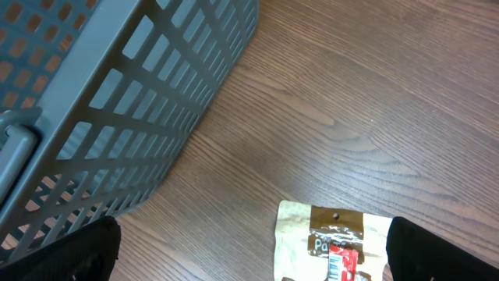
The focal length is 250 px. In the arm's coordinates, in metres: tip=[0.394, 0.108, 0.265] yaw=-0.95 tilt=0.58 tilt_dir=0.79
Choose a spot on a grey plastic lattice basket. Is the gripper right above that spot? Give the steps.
Grey plastic lattice basket: at (117, 65)
Spot straight below the gripper: (270, 185)
Error right in the picture ≈ -0.079 m
Error up in the picture ≈ 0.080 m
Picture right, in the arm's axes = (cos(yaw), sin(yaw)) = (cos(-0.95), sin(-0.95)) = (0.582, -0.813)
Picture up, in the arm's axes = (-sin(yaw), cos(yaw)) = (0.813, 0.582)
Move = error right × picture right + error up × picture up = -0.079 × (0.582, -0.813) + 0.080 × (0.813, 0.582) = (0.019, 0.111) m
New position = tip + move = (0.394, 0.108) + (0.019, 0.111) = (0.413, 0.219) m
Length of the move = √(0.019² + 0.111²) = 0.113 m
Lined up (within 0.02 m)? 0.113 ≥ 0.02, so no
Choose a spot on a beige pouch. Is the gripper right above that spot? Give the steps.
Beige pouch: at (313, 227)
Spot straight below the gripper: (270, 185)
Error right in the picture ≈ 0.057 m
Error up in the picture ≈ -0.054 m
Picture right, in the arm's axes = (cos(yaw), sin(yaw)) = (cos(-0.95), sin(-0.95)) = (0.582, -0.813)
Picture up, in the arm's axes = (-sin(yaw), cos(yaw)) = (0.813, 0.582)
Move = error right × picture right + error up × picture up = 0.057 × (0.582, -0.813) + (-0.054) × (0.813, 0.582) = (-0.011, -0.078) m
New position = tip + move = (0.394, 0.108) + (-0.011, -0.078) = (0.383, 0.030) m
Length of the move = √((-0.011)² + (-0.078)²) = 0.079 m
Lined up (within 0.02 m)? 0.079 ≥ 0.02, so no
